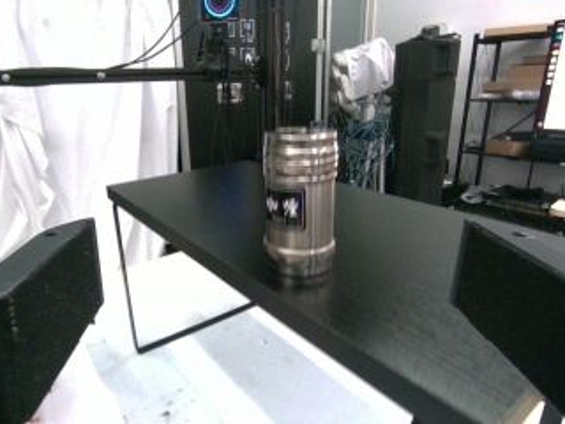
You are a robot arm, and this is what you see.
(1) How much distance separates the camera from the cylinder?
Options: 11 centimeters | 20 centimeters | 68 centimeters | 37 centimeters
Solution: 20 centimeters
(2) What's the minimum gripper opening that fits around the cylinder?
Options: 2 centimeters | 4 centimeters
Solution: 4 centimeters
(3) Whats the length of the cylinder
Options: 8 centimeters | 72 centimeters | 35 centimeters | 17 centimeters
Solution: 8 centimeters
